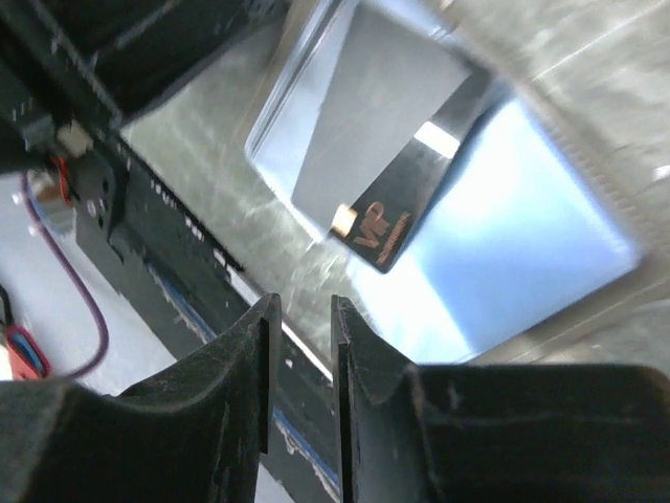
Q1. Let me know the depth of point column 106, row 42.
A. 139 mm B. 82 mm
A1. A. 139 mm

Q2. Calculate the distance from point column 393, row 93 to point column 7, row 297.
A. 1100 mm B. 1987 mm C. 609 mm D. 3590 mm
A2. C. 609 mm

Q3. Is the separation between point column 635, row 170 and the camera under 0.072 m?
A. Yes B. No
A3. B. No

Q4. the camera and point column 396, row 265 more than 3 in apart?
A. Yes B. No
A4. A. Yes

